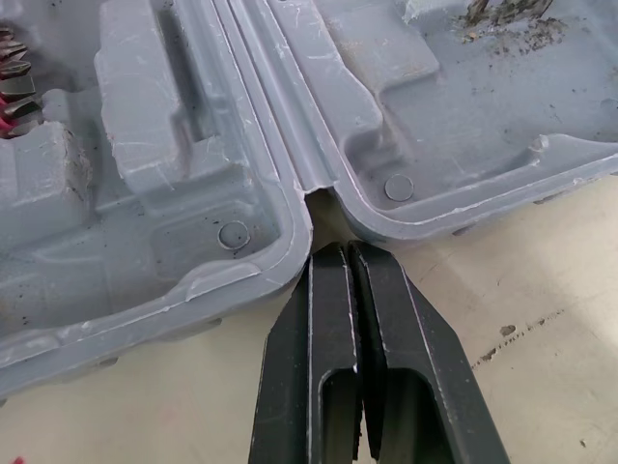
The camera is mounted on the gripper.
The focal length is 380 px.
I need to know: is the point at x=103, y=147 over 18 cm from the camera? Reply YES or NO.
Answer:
NO.
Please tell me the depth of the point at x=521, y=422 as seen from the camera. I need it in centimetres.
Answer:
9.3 cm.
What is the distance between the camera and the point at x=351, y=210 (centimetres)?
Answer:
8.4 cm.
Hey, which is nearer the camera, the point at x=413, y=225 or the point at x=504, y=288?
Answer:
The point at x=413, y=225.
